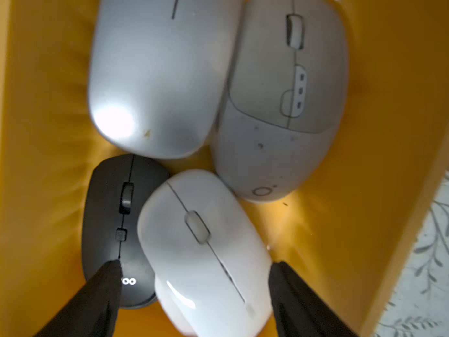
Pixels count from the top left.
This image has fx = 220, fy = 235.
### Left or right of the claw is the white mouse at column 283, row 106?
right

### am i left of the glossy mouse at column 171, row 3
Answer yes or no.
no

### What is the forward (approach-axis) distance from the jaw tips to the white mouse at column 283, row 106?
3.8 centimeters

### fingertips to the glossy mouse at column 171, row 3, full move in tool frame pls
1.1 centimeters left, 9.7 centimeters up and 3.9 centimeters forward

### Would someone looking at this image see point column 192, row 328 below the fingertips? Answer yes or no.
yes

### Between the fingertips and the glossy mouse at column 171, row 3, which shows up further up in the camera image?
the glossy mouse at column 171, row 3

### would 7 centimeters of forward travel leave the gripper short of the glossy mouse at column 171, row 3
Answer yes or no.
no

